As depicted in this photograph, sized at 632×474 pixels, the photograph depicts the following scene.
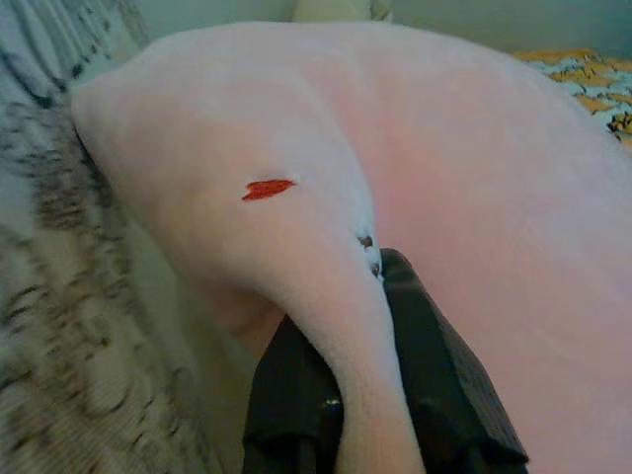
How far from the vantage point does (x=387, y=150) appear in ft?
0.41

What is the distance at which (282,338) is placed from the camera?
6.4 centimetres

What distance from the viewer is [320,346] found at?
6.1 cm

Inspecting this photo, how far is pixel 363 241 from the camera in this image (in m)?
0.07

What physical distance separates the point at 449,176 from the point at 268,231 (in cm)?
7.7

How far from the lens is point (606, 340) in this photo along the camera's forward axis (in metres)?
0.10

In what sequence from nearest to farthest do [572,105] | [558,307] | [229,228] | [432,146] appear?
[229,228], [558,307], [432,146], [572,105]

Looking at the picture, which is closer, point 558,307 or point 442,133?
point 558,307

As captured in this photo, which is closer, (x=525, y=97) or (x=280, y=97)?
(x=280, y=97)

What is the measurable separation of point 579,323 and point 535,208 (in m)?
0.04

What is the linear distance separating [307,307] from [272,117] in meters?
0.06

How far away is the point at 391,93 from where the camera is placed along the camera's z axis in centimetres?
14.2

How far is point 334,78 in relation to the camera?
0.460 feet

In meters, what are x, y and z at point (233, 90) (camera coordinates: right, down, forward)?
(-0.027, -0.047, 0.127)

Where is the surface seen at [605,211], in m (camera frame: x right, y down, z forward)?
(0.094, -0.009, 0.131)

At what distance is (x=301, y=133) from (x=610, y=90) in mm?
1365

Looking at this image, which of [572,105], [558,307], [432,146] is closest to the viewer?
[558,307]

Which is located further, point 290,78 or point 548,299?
point 290,78

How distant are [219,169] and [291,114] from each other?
3.3 cm

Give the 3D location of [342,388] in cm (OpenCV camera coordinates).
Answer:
(0.3, 2.2, 5.8)

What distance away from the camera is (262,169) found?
0.276 feet

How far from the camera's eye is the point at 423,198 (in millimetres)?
120
